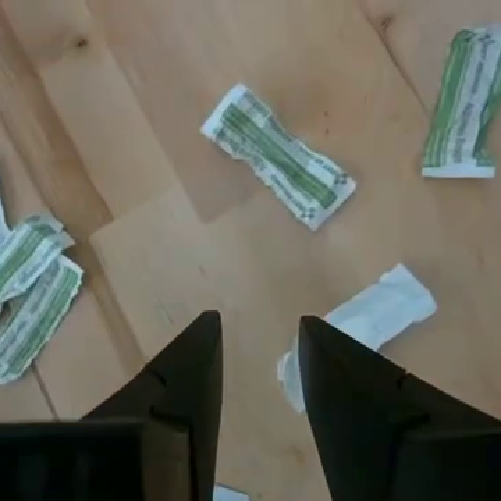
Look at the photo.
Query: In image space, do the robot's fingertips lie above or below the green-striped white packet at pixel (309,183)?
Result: Below
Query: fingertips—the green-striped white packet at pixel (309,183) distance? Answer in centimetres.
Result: Around 7.1 cm
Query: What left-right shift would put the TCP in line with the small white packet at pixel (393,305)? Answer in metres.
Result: Right: 0.047 m
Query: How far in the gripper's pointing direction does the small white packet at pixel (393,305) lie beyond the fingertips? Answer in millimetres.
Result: Around 40 mm
